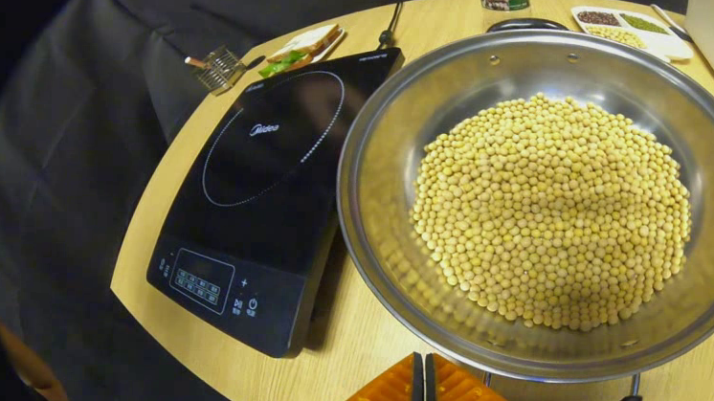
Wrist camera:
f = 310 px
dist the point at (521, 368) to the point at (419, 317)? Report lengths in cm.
5.2 centimetres
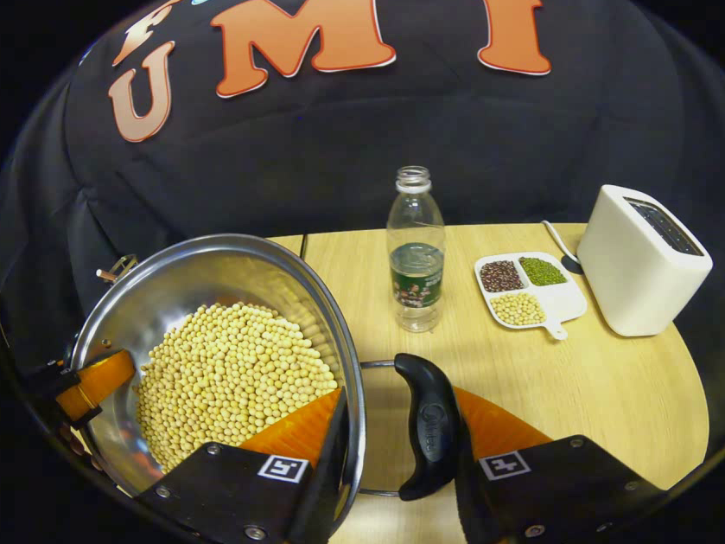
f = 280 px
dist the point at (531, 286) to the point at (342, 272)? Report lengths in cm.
29.9 centimetres
